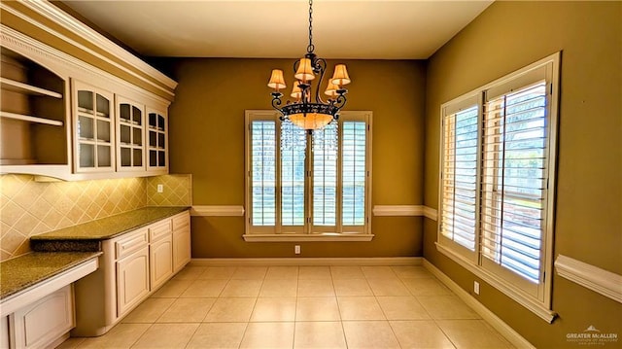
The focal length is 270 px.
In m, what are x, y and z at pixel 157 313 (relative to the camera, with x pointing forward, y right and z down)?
(2.79, -1.57, 1.42)

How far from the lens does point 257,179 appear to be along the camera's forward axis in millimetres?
3939

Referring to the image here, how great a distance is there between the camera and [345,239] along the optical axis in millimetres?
4043

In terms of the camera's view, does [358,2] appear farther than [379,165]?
No

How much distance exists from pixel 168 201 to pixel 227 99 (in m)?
1.72

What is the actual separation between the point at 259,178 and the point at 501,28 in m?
3.19

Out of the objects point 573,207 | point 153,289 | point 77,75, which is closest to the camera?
point 573,207

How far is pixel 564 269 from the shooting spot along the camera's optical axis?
1.82 m

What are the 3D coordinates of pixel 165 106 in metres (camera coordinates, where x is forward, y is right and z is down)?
(3.82, -2.04, -0.96)

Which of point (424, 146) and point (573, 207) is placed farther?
point (424, 146)

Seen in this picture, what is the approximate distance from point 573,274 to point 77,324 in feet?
12.6

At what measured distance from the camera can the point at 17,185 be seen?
2.17m

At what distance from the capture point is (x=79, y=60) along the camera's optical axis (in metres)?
2.36

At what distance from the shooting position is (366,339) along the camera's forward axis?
2367 mm

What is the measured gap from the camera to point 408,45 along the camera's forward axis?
11.5ft

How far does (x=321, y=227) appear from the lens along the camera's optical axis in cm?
400

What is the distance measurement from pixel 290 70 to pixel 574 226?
11.4 feet

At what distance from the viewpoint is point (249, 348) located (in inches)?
89.0

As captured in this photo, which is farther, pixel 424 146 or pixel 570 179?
pixel 424 146

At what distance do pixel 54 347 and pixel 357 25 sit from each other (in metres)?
4.11

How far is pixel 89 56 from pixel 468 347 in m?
4.18

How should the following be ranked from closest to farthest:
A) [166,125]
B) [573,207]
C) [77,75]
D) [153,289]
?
[573,207] < [77,75] < [153,289] < [166,125]

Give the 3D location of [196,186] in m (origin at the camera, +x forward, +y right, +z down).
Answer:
(3.99, -1.67, 0.17)
